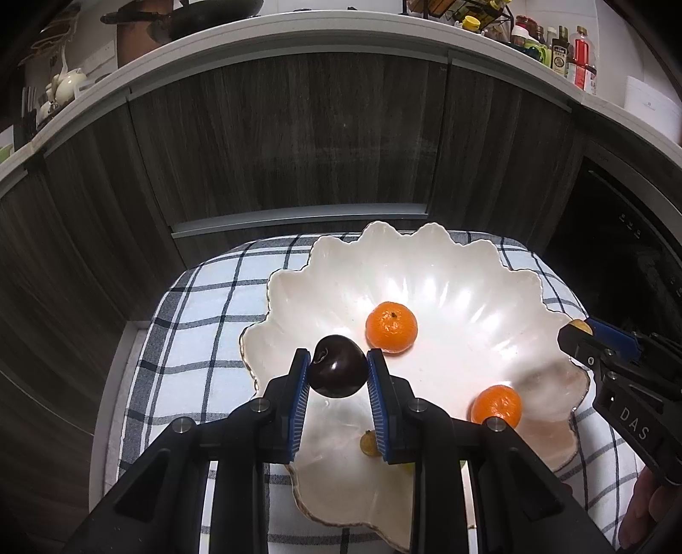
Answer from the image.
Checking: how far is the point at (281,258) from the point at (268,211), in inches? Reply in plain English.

Roughly 9.1in.

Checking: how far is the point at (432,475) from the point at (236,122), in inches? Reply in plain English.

Roughly 19.8in.

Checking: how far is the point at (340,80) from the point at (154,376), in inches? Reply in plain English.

Roughly 19.2in.

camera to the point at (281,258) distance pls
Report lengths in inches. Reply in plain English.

Roughly 13.0in from the viewpoint.

